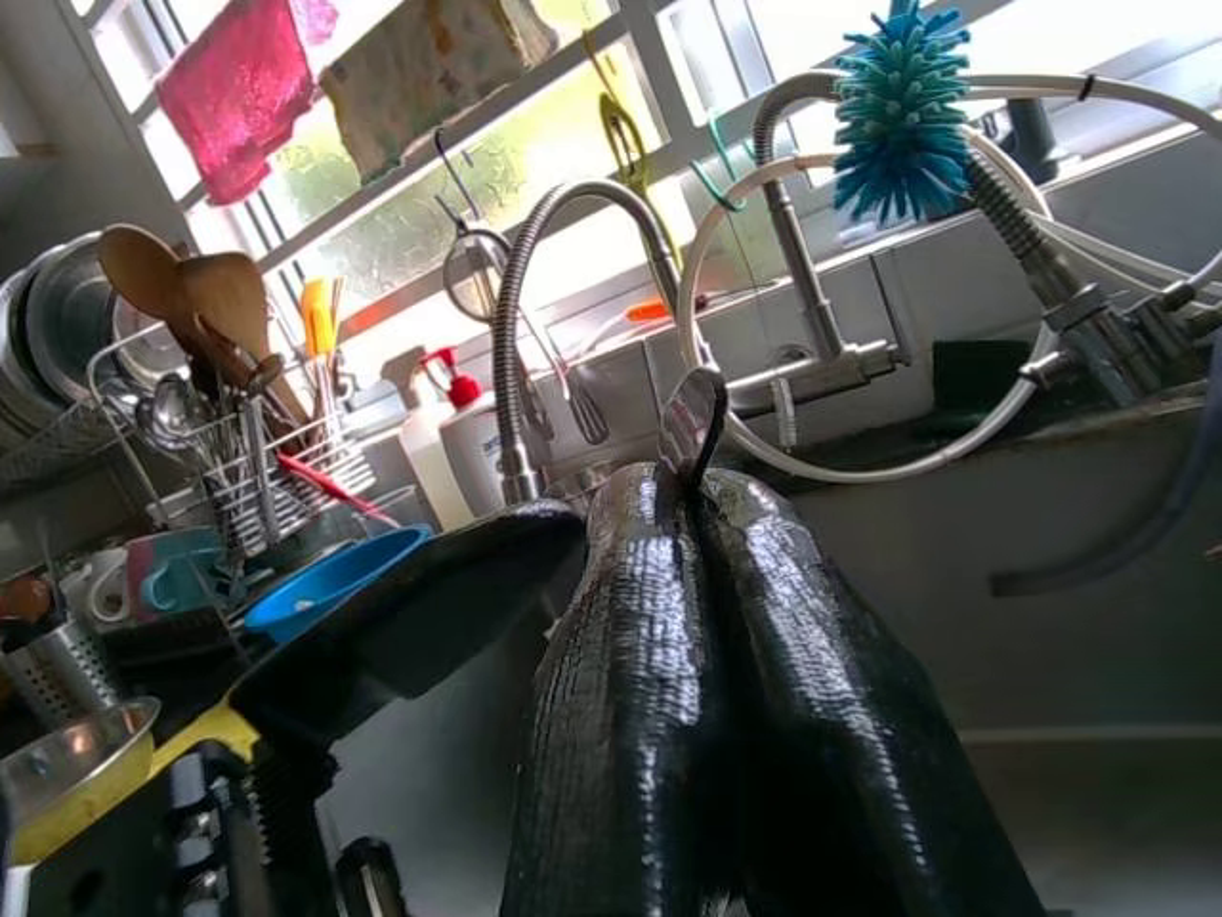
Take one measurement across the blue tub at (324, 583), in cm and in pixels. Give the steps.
Physical size ≈ 15.1 cm
Edge pixels: (259, 631), (401, 528)
Size in the image = sqrt((401 - 259)^2 + (631 - 528)^2) = 175 px
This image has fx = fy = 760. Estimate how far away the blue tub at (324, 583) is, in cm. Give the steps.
Distance from the camera = focal length * physical size / size in the image = 760 * 15.1 / 175 = 65.6 cm
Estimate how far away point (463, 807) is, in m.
0.574
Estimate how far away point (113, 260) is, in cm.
65.2
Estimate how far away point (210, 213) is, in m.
0.914
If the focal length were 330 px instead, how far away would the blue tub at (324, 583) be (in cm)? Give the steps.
Distance from the camera = focal length * physical size / size in the image = 330 * 15.1 / 175 = 28.5 cm
